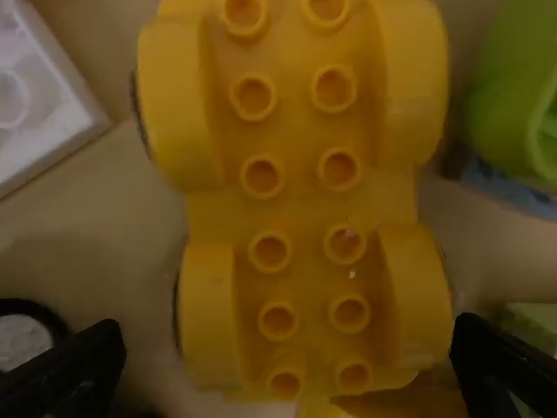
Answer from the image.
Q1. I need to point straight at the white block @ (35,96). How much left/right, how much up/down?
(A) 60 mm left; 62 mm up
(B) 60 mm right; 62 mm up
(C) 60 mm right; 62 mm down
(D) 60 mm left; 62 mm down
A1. (A) 60 mm left; 62 mm up

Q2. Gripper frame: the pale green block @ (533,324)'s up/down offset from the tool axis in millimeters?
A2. 7 mm up

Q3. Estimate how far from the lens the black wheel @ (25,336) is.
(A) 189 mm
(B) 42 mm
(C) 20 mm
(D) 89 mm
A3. (D) 89 mm

